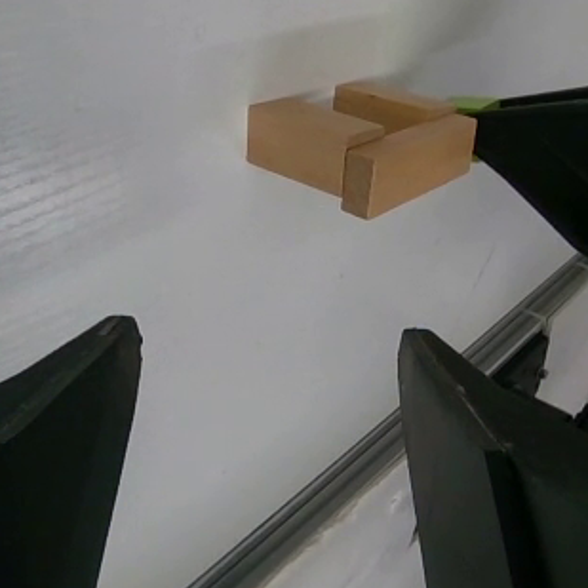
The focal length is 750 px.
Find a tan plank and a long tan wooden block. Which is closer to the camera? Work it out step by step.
Tan plank: at (394, 109), depth ≈ 32.1 cm
Long tan wooden block: at (402, 166), depth ≈ 28.2 cm
Comparison: 28.2 < 32.1
Closer to the camera: long tan wooden block
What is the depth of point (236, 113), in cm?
29.5
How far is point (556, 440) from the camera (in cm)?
8.6
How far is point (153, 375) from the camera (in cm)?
31.0
